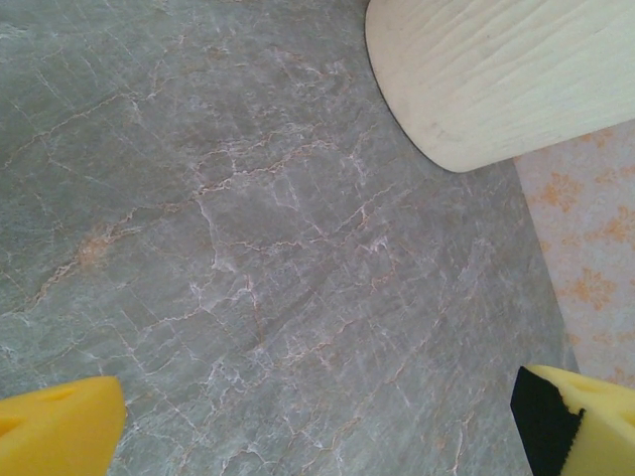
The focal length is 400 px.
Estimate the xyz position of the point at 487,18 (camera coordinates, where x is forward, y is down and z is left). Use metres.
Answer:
(0.297, -0.164, -0.127)

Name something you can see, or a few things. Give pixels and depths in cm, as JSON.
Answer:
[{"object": "bin", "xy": [498, 67], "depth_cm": 30.9}, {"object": "tabletop", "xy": [246, 249], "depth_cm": 23.6}]

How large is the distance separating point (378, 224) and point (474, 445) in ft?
0.68

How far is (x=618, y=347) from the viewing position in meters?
0.54

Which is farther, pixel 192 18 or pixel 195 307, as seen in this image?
pixel 192 18

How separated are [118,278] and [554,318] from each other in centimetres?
54.1

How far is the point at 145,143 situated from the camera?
21.0 centimetres

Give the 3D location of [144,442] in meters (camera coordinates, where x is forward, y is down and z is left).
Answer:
(0.175, 0.092, 0.078)

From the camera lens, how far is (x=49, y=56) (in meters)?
0.19

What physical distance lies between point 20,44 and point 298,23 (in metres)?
0.20

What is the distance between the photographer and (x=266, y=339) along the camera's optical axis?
22.9 centimetres

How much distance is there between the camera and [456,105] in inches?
13.56

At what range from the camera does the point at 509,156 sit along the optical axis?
40.2 centimetres

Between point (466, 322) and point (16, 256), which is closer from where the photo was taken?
point (16, 256)

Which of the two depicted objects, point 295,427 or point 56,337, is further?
point 295,427

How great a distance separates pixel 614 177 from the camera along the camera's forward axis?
0.53 meters

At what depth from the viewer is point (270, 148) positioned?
0.27 m

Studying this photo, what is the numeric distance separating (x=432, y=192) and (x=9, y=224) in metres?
0.34
